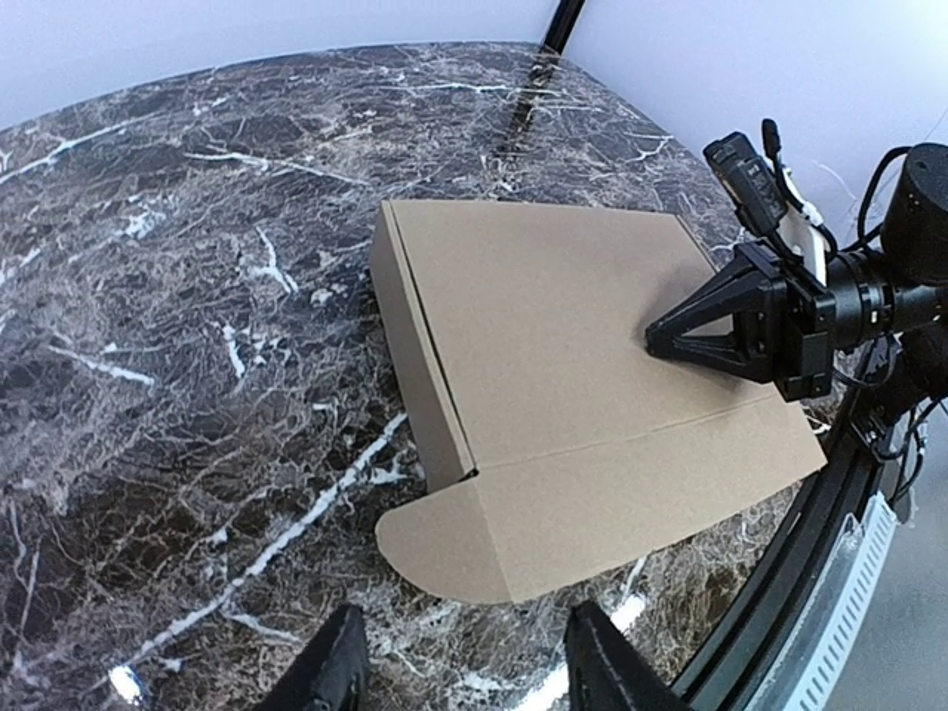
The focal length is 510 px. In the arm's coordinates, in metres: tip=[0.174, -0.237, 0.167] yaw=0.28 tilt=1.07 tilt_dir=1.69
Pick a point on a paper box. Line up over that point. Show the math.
Paper box: pixel (578, 385)
Where the gripper would land: (378, 654)
Error right in the image ≈ 0.088 m
Error up in the image ≈ 0.133 m
Image right, in the arm's axes = (cos(yaw), sin(yaw)) = (cos(0.28), sin(0.28)) = (0.961, 0.276)
Image up, in the arm's axes = (-sin(yaw), cos(yaw)) = (-0.276, 0.961)
Move = error right × image right + error up × image up = 0.088 × (0.961, 0.276) + 0.133 × (-0.276, 0.961) = (0.048, 0.152) m
Goal = tip + move = (0.174, -0.237) + (0.048, 0.152) = (0.222, -0.085) m
Distance to move = √(0.048² + 0.152²) = 0.159 m
Lined up before moving (within 0.02 m)? 0.159 ≥ 0.02, so no
